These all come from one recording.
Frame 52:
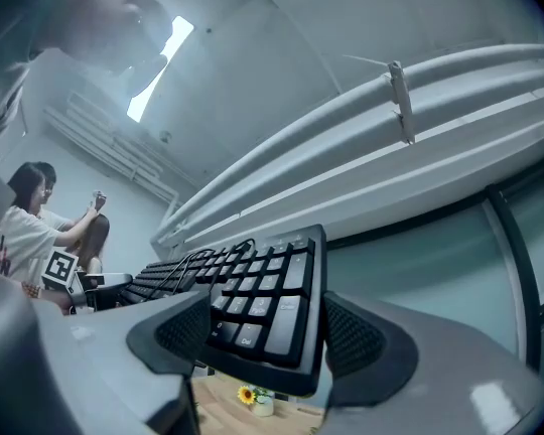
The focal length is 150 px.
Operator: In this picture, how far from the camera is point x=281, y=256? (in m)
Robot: 0.119
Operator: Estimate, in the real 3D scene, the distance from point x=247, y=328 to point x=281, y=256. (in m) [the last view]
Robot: 0.058
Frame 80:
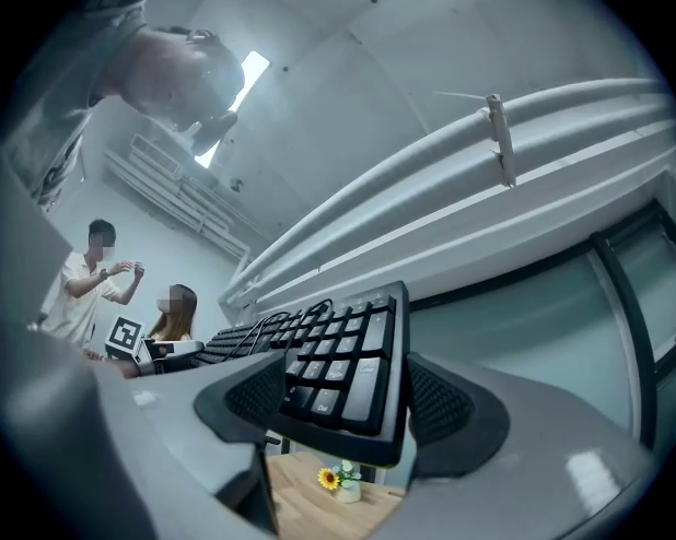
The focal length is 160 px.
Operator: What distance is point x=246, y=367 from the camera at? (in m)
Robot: 0.064
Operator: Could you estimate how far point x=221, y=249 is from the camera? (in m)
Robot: 2.468
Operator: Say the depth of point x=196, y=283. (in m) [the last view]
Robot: 2.034
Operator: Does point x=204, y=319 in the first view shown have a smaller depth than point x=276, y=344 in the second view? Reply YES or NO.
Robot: YES.
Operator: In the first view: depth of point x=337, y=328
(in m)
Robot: 0.070
